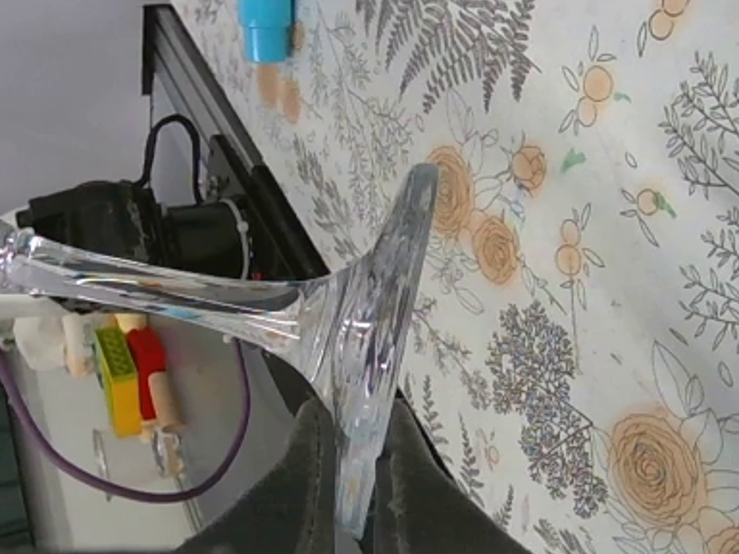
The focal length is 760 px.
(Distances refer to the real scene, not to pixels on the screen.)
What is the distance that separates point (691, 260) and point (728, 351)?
0.03 meters

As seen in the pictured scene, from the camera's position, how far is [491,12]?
291 millimetres

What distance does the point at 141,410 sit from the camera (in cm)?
94.9

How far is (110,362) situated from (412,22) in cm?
71.3

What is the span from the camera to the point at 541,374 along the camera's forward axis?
0.29 m

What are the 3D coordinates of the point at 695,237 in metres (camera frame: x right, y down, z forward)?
(0.095, -0.011, 0.222)

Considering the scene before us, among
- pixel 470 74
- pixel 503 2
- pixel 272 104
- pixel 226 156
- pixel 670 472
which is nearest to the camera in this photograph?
pixel 670 472

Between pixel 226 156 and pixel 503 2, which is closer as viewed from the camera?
pixel 503 2

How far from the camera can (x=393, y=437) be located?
4.71 inches

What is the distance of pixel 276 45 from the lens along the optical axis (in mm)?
448

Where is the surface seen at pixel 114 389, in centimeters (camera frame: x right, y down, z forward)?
(-31.3, 13.9, 92.0)

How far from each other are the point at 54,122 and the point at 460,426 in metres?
0.60

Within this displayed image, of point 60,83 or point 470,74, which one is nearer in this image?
point 470,74

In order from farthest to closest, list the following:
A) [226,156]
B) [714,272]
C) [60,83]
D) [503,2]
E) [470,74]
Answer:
[60,83]
[226,156]
[470,74]
[503,2]
[714,272]

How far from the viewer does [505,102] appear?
29.1 centimetres

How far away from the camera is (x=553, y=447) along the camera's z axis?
29.0 cm

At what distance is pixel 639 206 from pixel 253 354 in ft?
1.38

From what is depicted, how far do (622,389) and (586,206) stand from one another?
0.06 metres

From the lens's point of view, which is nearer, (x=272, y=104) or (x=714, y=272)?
(x=714, y=272)

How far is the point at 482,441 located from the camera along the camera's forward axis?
333mm

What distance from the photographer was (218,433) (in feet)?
2.44

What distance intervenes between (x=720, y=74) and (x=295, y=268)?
12.67 inches

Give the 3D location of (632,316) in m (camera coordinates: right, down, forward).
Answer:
(0.086, 0.013, 0.247)
